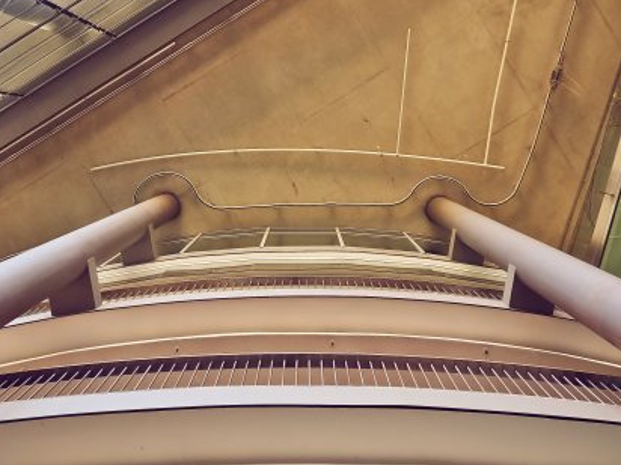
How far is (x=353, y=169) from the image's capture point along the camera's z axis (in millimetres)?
15273

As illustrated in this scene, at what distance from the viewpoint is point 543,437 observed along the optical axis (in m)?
5.44

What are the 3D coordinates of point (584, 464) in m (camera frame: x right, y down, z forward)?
(2.61, 2.20, 5.48)

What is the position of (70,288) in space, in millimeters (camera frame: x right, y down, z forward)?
(-4021, 904, 9172)

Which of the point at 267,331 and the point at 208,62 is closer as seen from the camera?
the point at 267,331

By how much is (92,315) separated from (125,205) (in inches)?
265

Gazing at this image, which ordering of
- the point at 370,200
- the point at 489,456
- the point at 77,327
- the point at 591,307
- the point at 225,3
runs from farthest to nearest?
the point at 370,200
the point at 225,3
the point at 77,327
the point at 591,307
the point at 489,456

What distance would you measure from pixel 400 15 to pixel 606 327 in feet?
33.2

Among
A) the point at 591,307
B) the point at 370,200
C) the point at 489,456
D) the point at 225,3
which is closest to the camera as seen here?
the point at 489,456

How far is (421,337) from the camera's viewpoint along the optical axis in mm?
9271

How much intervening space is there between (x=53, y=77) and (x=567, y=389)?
1300 centimetres

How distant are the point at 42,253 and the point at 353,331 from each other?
16.5ft

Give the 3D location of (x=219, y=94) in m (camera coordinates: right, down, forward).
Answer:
(-2.47, -3.76, 14.50)

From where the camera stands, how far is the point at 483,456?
536cm

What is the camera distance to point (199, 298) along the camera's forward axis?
898 centimetres

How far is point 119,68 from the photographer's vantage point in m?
13.4

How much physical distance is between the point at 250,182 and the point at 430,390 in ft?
33.7

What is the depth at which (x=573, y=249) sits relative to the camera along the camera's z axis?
49.5 ft

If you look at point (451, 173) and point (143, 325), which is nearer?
point (143, 325)

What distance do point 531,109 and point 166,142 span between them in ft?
32.7

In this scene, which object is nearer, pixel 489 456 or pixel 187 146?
pixel 489 456

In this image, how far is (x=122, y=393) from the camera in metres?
5.79

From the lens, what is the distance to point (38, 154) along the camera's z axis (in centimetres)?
1464
